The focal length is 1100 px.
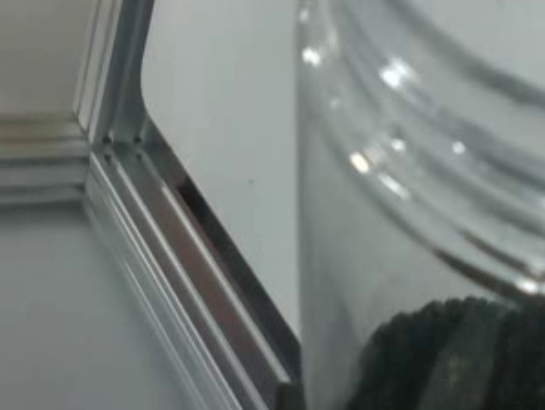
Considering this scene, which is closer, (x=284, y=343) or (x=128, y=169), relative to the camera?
(x=284, y=343)

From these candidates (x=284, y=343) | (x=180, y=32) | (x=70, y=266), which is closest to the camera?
(x=180, y=32)

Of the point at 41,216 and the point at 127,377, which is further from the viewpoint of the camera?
the point at 41,216

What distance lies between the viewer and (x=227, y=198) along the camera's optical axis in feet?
2.248

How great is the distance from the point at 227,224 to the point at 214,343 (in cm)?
16.5

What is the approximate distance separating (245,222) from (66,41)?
2.119 ft

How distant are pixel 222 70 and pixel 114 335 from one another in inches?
11.40

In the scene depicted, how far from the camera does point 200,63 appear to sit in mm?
704

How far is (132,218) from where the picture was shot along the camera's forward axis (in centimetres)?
92.1

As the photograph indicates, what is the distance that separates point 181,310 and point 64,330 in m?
0.098

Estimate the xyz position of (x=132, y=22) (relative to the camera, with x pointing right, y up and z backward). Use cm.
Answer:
(-11.3, 14.8, -90.5)

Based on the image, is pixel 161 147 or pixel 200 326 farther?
pixel 161 147

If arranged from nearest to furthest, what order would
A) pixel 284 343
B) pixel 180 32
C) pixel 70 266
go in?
pixel 180 32, pixel 284 343, pixel 70 266

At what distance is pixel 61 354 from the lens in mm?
846

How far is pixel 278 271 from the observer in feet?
2.095

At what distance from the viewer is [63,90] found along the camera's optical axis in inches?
45.73

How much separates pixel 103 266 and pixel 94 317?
64mm

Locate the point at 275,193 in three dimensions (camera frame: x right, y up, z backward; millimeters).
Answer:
(2, 7, -634)

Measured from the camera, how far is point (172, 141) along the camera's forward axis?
74.8 cm

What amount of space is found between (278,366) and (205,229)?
171 millimetres

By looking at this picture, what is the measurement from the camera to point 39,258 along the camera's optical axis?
932 millimetres

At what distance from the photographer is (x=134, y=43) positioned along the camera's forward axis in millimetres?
917

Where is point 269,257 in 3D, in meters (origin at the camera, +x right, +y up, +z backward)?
(-0.002, -0.031, -0.646)
